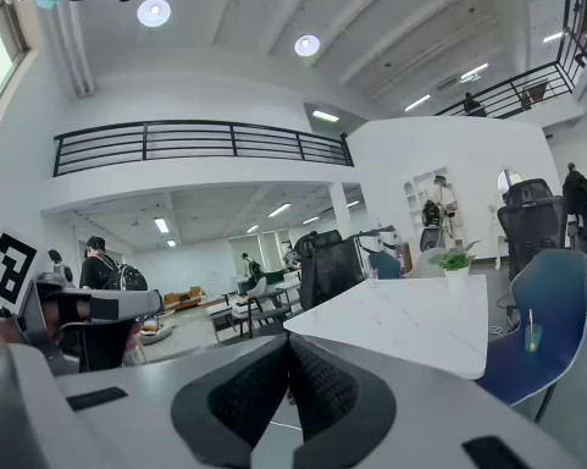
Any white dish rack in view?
no

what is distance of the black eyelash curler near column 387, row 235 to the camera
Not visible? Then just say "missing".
missing

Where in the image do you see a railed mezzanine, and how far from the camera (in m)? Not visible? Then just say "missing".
column 201, row 144, 2.78 meters

